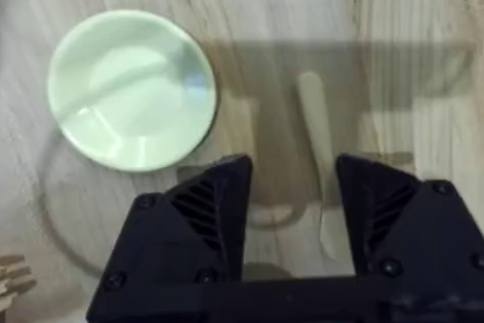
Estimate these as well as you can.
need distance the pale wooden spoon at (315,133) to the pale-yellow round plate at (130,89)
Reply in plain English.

Around 0.099 metres.

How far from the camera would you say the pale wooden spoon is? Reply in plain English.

Around 0.207 metres.

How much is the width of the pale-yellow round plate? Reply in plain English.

0.081 metres wide.

